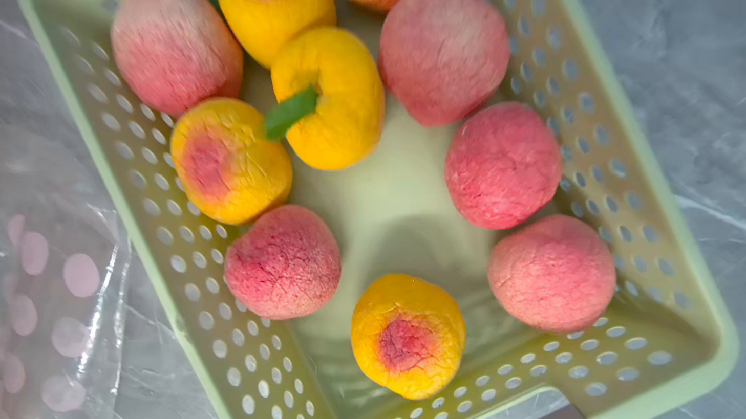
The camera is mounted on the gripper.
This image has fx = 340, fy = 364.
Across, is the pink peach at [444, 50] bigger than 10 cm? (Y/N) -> N.
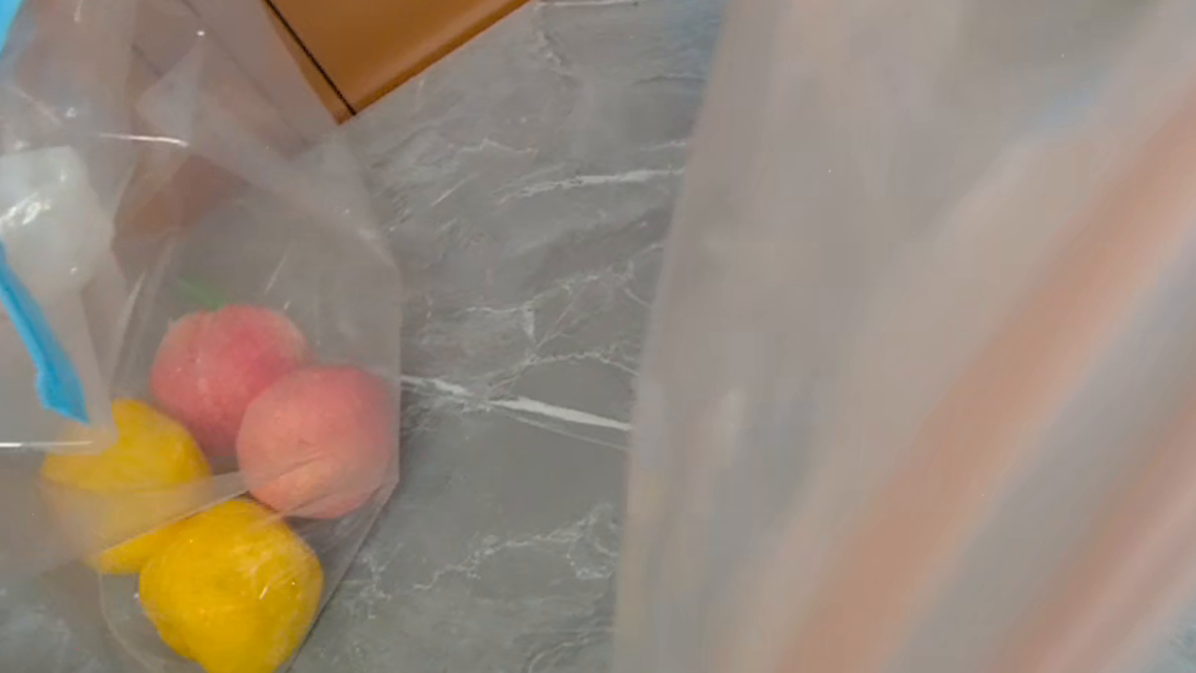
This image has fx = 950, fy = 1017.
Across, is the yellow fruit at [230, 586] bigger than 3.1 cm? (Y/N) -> Y.
